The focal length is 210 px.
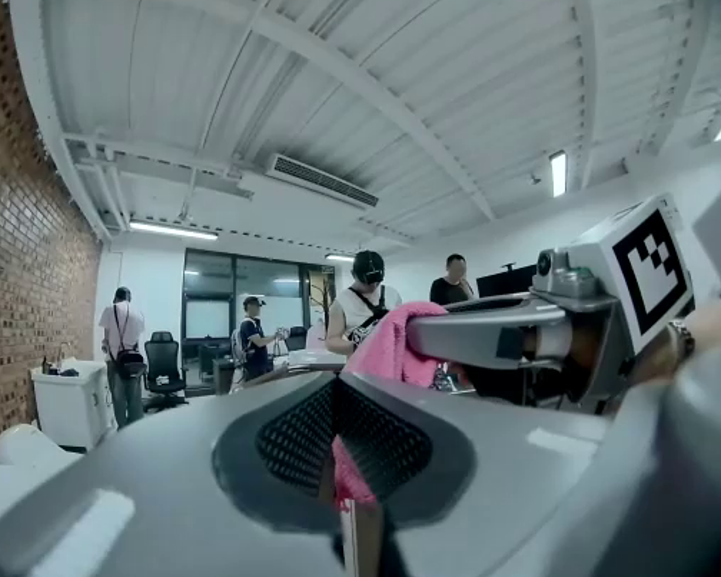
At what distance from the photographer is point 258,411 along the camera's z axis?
2.59 inches

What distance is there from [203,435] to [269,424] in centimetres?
2.2

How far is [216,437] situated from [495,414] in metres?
0.091

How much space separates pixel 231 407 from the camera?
0.066 metres

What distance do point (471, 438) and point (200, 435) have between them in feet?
0.266

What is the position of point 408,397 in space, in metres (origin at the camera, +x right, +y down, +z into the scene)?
(0.020, 0.044, 0.083)

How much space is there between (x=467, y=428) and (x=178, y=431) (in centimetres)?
9.0

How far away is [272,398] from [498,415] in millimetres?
82

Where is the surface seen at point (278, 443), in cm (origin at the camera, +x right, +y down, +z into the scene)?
(-2.8, 5.7, 6.6)

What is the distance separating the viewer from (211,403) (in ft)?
0.219

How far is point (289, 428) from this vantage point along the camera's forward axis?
7.3cm

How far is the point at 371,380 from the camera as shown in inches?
3.93

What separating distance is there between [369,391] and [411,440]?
0.027 meters

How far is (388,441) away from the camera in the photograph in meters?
0.078

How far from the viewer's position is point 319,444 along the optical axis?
0.092 m

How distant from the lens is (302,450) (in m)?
0.079

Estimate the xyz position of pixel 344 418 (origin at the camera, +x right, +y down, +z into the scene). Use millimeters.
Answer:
(-7, 67, 103)

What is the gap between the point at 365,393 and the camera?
8.9 cm
